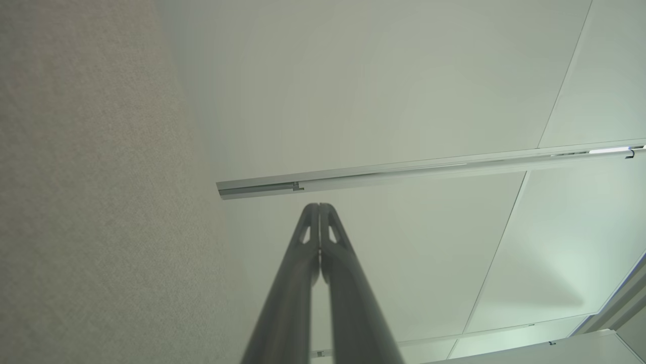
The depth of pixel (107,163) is 18.3 centimetres.
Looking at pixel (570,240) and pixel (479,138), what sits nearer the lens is pixel (479,138).
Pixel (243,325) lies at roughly 45.7 centimetres from the camera.
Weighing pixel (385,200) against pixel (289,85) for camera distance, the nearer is pixel (289,85).
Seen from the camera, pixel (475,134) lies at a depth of 74.3 centimetres.
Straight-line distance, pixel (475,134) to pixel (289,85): 56.8 centimetres.
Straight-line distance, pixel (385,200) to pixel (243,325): 57.2 centimetres.
